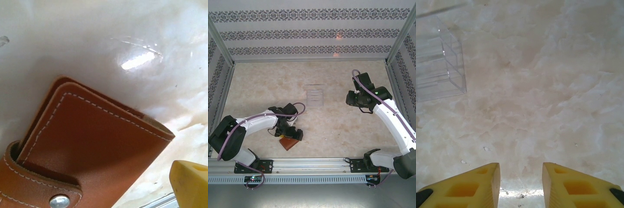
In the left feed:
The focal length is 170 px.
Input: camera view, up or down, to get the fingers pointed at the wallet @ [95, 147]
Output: Head up to aim at the wallet @ [95, 147].
